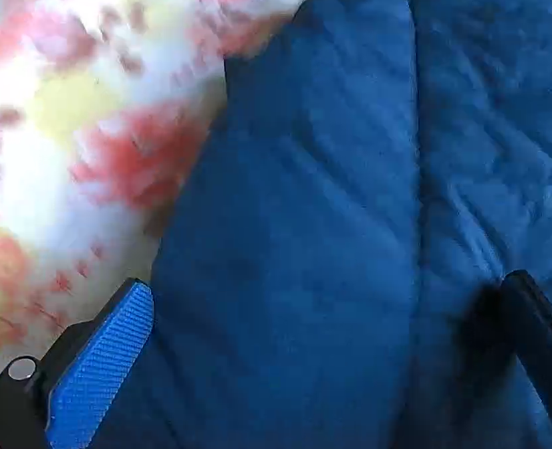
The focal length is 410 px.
Of the two, pixel (338, 245) and pixel (486, 94), the farther is pixel (486, 94).
The picture puts pixel (115, 368) at a depth of 9.6cm.
From where the picture was taken, pixel (168, 132) is about 22.0cm away.
From the viewpoint of this photo, pixel (424, 297) is 11.1cm away.
The distance from the camera to pixel (501, 371) is 9.7cm.
